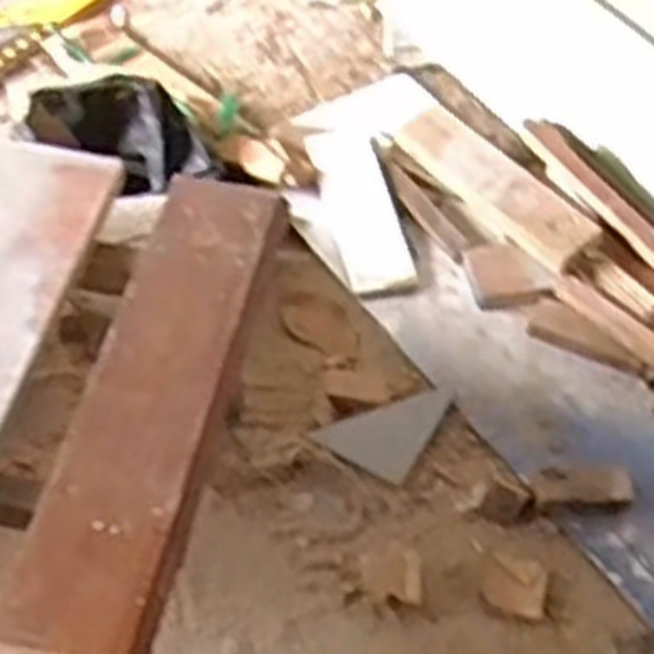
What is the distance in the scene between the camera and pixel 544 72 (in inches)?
45.43

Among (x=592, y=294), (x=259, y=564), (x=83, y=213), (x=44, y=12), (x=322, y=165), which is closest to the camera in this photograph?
(x=83, y=213)

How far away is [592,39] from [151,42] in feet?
1.53

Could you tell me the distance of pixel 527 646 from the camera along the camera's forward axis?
33.53 inches

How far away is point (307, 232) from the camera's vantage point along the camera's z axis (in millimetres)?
1086

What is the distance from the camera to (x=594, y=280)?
1016mm

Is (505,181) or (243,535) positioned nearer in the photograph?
(243,535)

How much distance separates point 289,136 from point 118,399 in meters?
0.49

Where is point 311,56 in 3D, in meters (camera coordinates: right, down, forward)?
(-0.017, -0.287, 1.263)

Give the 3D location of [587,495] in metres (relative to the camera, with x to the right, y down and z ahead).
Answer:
(0.196, 0.127, 0.899)

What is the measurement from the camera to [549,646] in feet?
2.80

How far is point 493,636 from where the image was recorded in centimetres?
85.3

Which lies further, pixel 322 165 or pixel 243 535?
pixel 322 165

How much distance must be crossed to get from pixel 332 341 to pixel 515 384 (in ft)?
0.53

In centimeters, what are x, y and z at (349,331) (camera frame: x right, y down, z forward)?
(2.0, 0.4, 103.1)

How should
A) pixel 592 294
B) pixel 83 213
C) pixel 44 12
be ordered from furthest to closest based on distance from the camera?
pixel 44 12 > pixel 592 294 > pixel 83 213

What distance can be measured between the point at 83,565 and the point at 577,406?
0.48m

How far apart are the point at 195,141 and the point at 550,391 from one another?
1.287 ft

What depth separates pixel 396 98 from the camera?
1.20 metres

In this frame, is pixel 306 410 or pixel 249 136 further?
pixel 249 136

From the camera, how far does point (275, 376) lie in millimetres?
998

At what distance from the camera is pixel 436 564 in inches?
35.05

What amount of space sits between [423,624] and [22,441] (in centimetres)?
34.3
